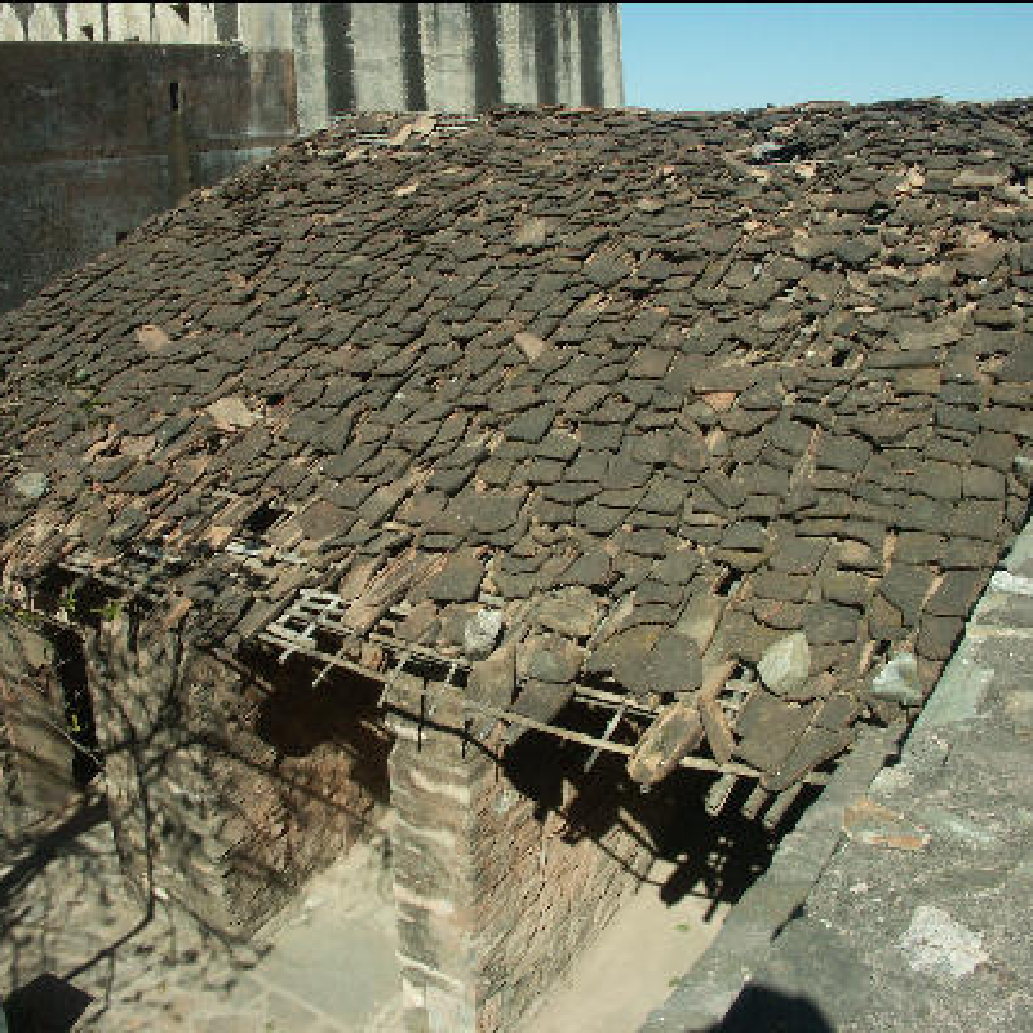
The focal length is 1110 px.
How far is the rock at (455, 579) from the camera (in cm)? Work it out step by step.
Endpoints: (425, 584), (480, 583)
Real size ≈ 32.5 cm
Size in pixels = √((480 − 425)² + (584 − 583)²) = 55 px
Distance from the camera = focal length × real size / size in pixels = 1110 × 32.5 / 55 = 655.9 cm
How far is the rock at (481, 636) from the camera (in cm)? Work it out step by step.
Endpoints: (482, 608), (482, 657)
Real size ≈ 27.4 cm
Size in pixels = 657 − 608 = 49 px
Distance from the camera = focal length × real size / size in pixels = 1110 × 27.4 / 49 = 620.7 cm
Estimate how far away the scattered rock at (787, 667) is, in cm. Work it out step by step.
Endpoints: (787, 634), (787, 696)
Real size ≈ 30.6 cm
Size in pixels = 696 − 634 = 62 px
Distance from the camera = focal length × real size / size in pixels = 1110 × 30.6 / 62 = 547.8 cm
